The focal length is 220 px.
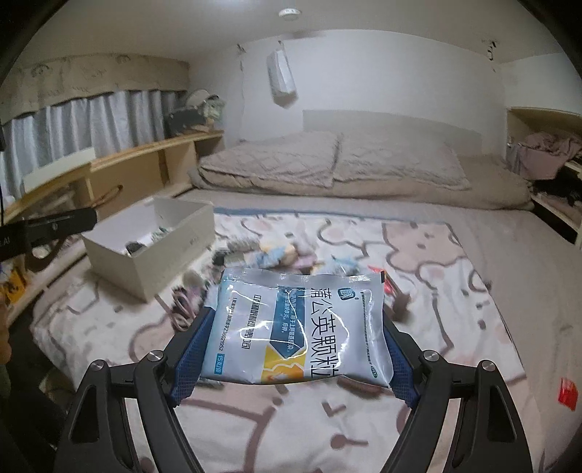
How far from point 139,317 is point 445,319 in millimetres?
555

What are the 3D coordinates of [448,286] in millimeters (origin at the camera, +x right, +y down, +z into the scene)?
(312, 72, 370)

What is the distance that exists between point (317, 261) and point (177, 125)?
4.400 ft

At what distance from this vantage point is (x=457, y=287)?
0.36 meters

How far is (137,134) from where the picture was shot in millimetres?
957

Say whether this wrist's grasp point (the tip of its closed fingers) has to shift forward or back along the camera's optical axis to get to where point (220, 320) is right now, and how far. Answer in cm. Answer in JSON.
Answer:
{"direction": "back", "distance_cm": 3.0}

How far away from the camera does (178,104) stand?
4.009ft

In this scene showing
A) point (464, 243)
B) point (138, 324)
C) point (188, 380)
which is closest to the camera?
point (188, 380)

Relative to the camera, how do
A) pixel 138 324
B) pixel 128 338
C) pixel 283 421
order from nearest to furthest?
pixel 283 421 < pixel 128 338 < pixel 138 324

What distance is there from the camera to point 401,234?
0.56 meters

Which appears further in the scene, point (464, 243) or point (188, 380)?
point (464, 243)

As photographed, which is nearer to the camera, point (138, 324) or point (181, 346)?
point (181, 346)

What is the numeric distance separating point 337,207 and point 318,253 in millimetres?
380

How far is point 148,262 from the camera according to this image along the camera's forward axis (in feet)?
1.24

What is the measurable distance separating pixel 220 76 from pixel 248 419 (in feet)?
5.62

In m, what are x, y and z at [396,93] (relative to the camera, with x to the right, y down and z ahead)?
(0.598, -0.908, 0.963)

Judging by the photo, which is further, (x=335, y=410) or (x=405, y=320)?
(x=405, y=320)

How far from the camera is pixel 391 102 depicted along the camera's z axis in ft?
3.29

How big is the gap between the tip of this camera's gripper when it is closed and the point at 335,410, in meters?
0.17

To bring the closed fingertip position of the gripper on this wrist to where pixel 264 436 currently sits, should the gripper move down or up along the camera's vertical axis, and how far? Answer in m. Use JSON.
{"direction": "down", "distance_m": 0.165}

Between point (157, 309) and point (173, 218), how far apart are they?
0.37 metres

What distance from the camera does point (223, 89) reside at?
1183 millimetres

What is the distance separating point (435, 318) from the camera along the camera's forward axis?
0.31 meters

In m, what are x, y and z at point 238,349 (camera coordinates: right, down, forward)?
(-0.023, 0.042, 0.088)

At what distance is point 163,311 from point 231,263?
18.7 cm

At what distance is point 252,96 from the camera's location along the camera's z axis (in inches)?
46.36

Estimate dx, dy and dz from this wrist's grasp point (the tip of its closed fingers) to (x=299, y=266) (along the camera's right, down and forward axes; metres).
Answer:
(0.011, -0.005, 0.306)
